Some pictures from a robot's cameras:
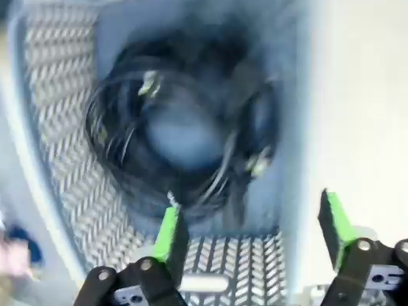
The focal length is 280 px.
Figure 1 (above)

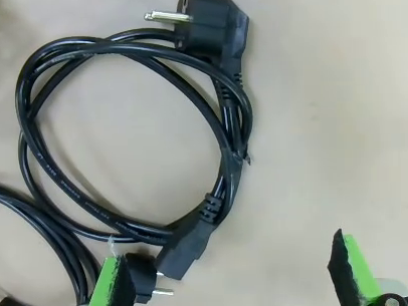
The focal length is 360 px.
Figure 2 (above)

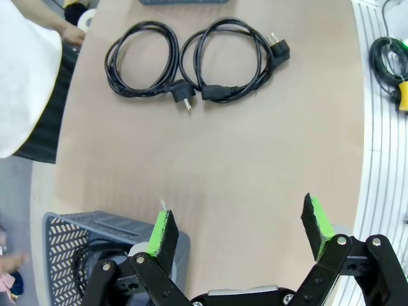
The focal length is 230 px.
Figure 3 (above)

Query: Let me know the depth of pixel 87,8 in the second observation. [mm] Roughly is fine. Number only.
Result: 207
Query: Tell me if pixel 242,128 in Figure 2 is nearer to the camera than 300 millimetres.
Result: yes
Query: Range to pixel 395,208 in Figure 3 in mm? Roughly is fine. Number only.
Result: 440
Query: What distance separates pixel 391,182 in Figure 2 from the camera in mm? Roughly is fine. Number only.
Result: 231
